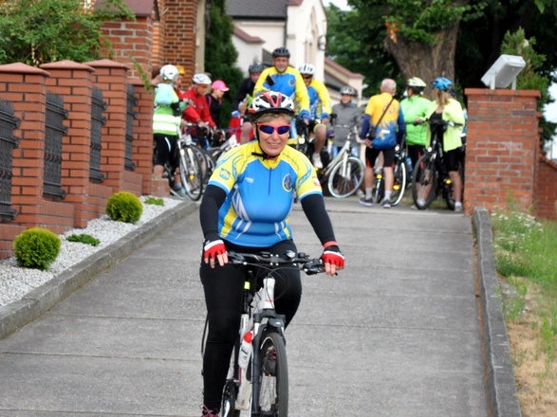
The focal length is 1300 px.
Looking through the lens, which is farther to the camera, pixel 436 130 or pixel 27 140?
pixel 436 130

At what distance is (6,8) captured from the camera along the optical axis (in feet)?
55.9

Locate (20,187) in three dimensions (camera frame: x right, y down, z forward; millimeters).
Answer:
(-2412, -200, 12174)

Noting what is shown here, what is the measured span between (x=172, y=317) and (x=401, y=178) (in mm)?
8892

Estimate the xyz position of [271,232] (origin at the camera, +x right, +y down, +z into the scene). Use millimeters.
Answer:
(-33, 122, 6533)

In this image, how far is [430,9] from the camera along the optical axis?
27.9 meters

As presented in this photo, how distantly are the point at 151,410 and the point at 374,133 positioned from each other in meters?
10.8

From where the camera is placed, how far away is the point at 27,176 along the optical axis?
12.2 meters

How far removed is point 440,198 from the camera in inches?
813

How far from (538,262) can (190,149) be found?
663 centimetres

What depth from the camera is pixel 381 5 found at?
96.5ft

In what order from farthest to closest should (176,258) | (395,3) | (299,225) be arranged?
(395,3), (299,225), (176,258)

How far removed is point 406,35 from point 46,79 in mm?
15446

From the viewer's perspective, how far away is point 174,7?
28258 mm

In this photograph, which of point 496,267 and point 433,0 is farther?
point 433,0

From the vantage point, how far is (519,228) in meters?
14.7

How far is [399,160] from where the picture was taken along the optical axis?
18.7 m

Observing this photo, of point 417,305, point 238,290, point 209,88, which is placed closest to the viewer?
point 238,290

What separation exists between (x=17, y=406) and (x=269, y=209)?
7.34 ft

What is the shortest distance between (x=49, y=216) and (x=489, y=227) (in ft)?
16.6

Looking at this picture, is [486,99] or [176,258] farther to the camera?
[486,99]

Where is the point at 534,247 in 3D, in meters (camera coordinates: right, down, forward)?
(2.64, 0.41, 13.34)

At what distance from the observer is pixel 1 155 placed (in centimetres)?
1161
